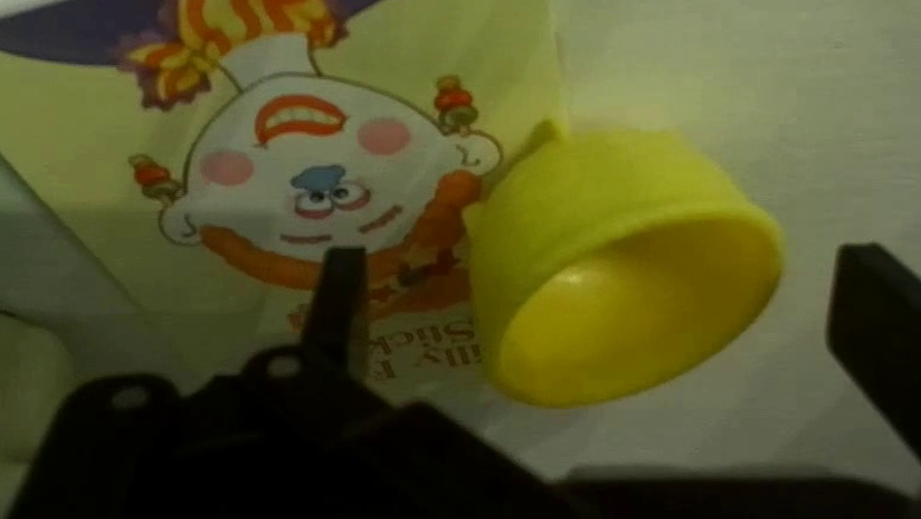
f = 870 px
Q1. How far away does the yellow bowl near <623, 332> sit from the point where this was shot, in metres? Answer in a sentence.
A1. Relative to the camera, the yellow bowl near <623, 332> sits at a depth of 0.175m.

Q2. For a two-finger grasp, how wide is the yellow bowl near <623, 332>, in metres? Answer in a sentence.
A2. The yellow bowl near <623, 332> is roughly 0.056m across.

